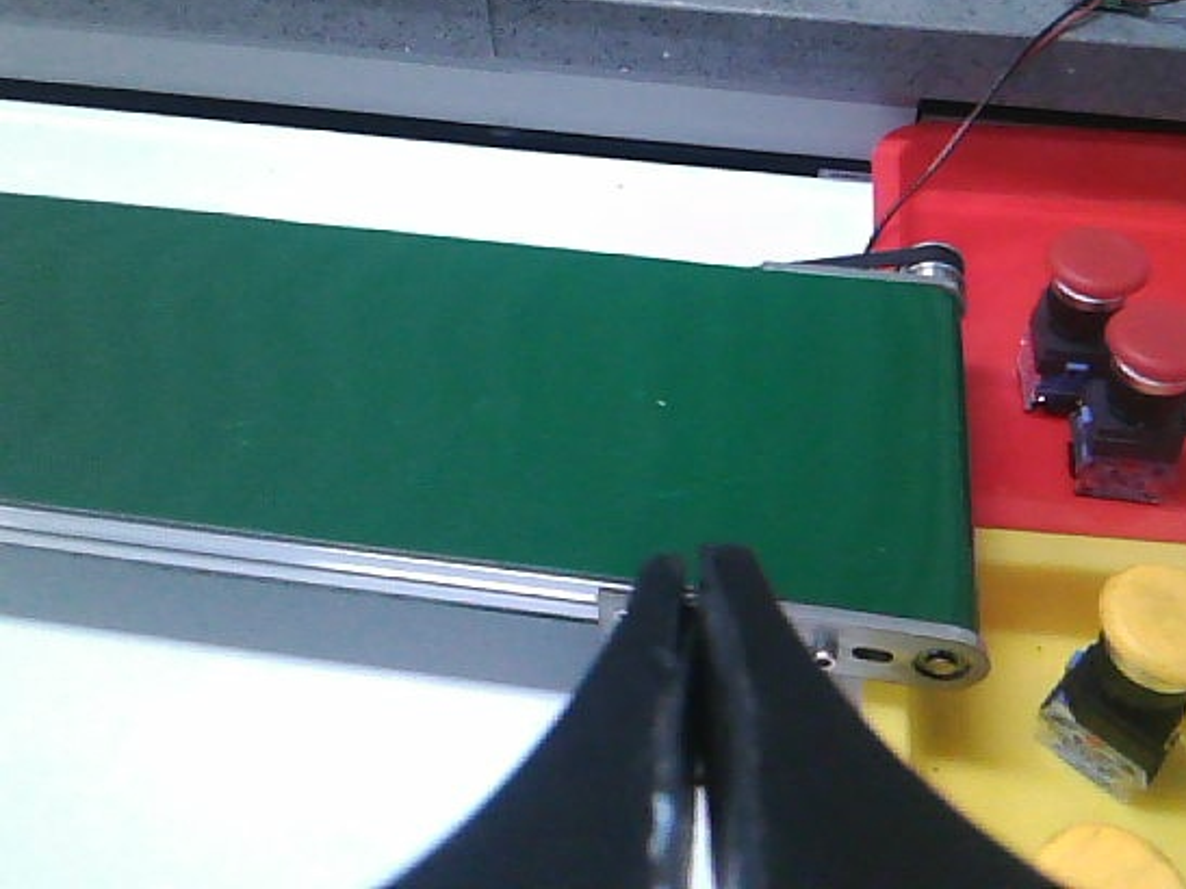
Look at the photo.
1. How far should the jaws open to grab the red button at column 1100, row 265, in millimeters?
Roughly 36 mm
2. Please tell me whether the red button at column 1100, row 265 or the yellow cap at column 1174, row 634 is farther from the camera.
The red button
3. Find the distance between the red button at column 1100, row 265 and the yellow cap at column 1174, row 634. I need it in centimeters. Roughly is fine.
Roughly 16 cm
